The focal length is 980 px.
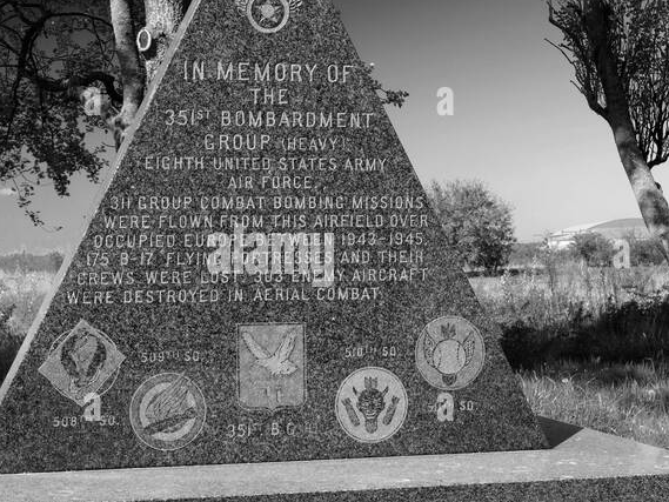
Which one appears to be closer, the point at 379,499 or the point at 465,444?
the point at 379,499

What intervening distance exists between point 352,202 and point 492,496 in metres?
1.31

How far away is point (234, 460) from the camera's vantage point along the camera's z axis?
12.5 ft

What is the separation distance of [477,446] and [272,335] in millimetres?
983

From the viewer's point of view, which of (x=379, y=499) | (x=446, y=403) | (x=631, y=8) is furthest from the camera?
(x=631, y=8)

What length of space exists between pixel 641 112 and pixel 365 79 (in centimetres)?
1155

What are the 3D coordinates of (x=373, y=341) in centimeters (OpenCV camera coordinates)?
(15, 37, 402)

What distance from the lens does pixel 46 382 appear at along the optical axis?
12.1ft

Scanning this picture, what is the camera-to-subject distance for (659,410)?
1001 cm

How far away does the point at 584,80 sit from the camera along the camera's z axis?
13775mm

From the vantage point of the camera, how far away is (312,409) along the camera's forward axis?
3.92 metres

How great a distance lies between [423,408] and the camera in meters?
4.04

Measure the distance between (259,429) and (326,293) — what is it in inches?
24.0

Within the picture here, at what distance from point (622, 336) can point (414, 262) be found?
11796mm

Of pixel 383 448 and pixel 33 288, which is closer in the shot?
pixel 383 448

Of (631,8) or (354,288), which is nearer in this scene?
(354,288)

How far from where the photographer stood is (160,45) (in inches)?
382

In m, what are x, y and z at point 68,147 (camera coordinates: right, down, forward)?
(-4.11, -1.59, 15.08)

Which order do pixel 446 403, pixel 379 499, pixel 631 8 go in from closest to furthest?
pixel 379 499 < pixel 446 403 < pixel 631 8

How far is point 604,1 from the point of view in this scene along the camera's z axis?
13485 millimetres

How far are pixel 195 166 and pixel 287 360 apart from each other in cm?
86

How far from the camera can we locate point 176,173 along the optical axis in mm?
3893

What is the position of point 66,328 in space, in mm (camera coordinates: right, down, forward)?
(-1033, 298, 3720)
